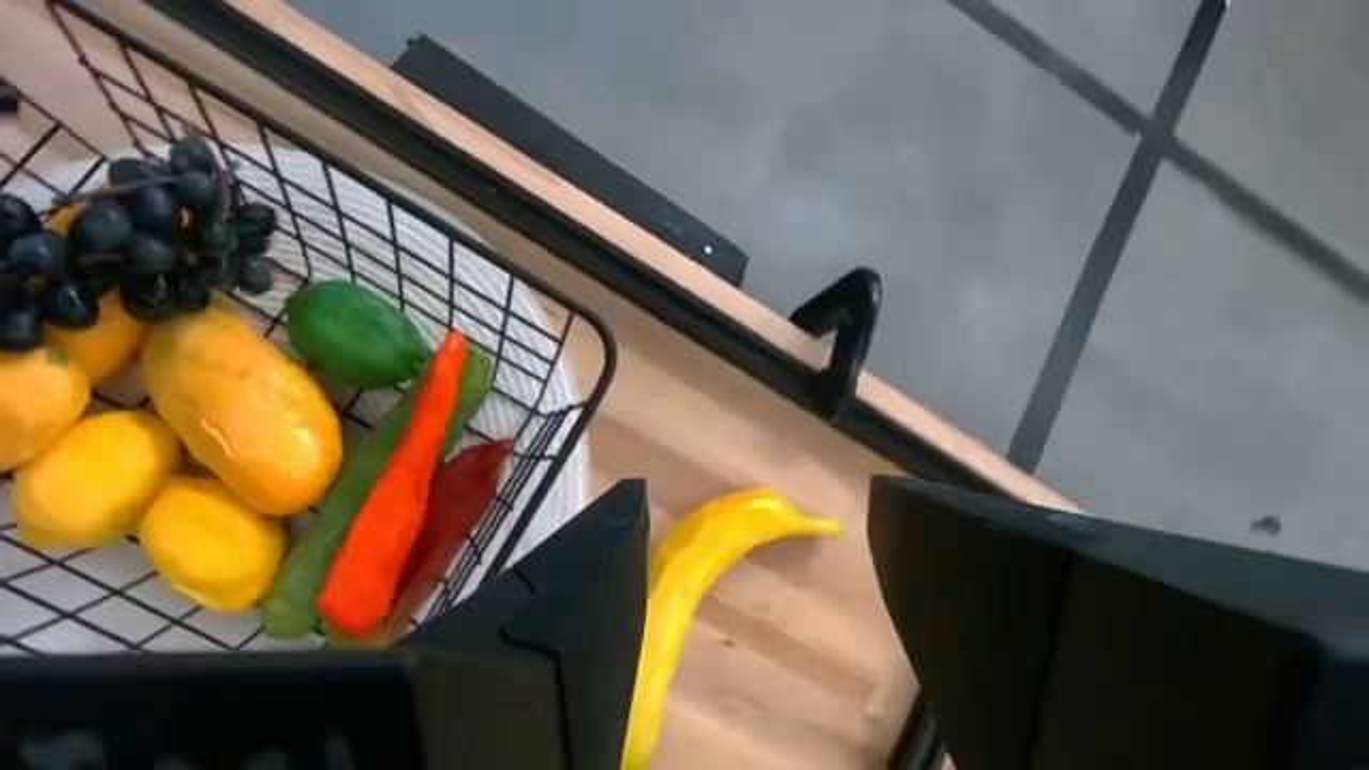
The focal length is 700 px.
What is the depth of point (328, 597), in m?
0.31
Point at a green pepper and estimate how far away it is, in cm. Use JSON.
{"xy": [356, 493], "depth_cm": 33.8}
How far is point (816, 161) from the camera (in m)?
1.49
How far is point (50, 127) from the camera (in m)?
0.37
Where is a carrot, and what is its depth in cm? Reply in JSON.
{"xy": [396, 503], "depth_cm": 33.0}
